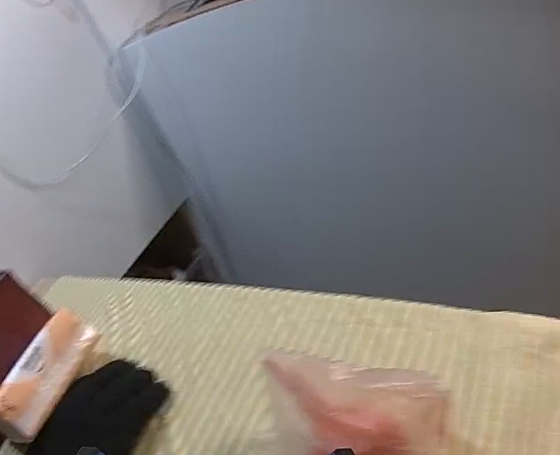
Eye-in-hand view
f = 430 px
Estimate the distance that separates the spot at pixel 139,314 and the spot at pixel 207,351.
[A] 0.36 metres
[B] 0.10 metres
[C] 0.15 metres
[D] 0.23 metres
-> B
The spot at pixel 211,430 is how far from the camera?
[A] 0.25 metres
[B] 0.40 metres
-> A
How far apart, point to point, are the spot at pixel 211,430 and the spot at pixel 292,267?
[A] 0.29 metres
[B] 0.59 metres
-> B
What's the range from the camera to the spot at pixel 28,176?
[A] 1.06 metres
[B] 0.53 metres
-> B
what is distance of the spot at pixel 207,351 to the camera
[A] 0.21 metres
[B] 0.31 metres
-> B
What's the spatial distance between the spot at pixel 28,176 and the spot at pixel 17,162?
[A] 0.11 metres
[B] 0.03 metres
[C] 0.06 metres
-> B
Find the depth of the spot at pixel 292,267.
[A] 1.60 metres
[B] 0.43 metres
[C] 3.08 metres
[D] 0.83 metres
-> D
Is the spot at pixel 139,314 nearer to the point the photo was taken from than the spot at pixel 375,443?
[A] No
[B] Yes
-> A
